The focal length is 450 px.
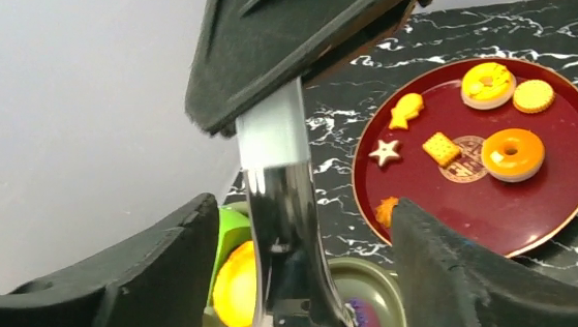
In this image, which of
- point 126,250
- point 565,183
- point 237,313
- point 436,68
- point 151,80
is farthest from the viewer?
point 151,80

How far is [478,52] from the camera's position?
0.65m

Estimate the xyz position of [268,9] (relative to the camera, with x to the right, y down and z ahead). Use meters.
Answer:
(-0.006, -0.045, 0.130)

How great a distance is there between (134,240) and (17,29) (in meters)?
0.58

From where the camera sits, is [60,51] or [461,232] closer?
[461,232]

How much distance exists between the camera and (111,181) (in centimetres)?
66.2

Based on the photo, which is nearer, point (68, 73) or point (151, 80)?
point (68, 73)

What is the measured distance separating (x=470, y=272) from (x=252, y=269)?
247 mm

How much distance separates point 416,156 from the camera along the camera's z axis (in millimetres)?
611

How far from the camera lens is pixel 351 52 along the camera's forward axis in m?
0.16

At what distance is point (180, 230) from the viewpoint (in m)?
0.11

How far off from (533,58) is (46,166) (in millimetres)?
673

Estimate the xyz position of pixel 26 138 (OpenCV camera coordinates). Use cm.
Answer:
(-33.4, -3.3, 58.2)

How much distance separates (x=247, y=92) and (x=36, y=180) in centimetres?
56.4

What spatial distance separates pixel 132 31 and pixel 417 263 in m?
0.65

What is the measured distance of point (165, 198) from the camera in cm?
72.2

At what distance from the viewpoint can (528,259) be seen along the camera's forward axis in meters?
0.47

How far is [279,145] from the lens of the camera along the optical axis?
131 mm

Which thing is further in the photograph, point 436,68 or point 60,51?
point 436,68

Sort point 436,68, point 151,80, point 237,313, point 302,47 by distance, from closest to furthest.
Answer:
point 302,47 → point 237,313 → point 436,68 → point 151,80

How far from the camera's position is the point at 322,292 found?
0.13m

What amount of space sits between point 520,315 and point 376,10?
92 millimetres

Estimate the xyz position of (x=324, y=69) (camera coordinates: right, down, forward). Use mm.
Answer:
(13, -34, 161)
